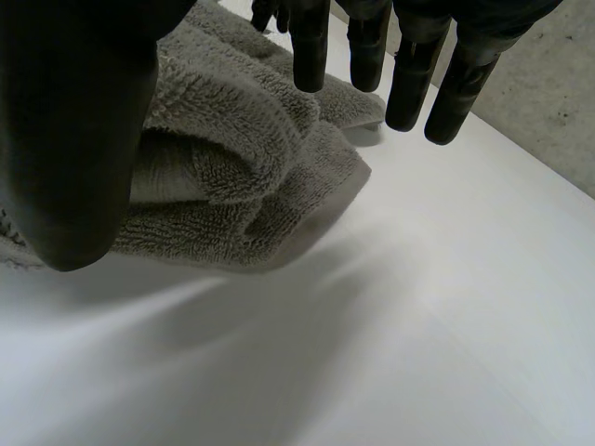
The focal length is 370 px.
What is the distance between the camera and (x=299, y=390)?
6.82 inches

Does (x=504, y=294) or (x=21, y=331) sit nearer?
(x=21, y=331)

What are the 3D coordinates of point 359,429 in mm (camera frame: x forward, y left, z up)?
(170, -30, -98)

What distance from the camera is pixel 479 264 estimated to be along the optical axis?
30.4cm

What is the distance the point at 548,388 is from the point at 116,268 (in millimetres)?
269

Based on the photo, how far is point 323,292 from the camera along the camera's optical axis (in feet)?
0.724

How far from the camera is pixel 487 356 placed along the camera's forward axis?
0.231 metres

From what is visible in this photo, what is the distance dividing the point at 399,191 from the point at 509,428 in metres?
0.202

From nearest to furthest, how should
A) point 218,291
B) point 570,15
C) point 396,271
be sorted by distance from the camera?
point 218,291
point 396,271
point 570,15

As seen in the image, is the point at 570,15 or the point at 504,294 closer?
the point at 504,294

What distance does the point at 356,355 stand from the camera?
19.8cm

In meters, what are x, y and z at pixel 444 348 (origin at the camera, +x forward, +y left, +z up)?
(0.224, -0.092, -0.079)

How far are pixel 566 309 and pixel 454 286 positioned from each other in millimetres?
119

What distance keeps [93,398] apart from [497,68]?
0.748 meters

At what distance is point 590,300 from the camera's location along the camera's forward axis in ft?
1.096

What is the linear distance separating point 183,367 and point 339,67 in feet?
1.810

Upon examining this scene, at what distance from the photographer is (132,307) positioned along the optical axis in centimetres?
17.3

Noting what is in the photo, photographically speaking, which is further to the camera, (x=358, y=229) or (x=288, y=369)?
(x=358, y=229)

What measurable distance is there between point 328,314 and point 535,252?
26.5cm

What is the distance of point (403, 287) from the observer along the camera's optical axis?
25.0cm

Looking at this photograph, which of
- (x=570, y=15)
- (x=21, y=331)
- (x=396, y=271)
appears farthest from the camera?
(x=570, y=15)

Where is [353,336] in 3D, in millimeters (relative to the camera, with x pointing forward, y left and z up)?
(205, -33, -66)

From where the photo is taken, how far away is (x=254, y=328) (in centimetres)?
18.8
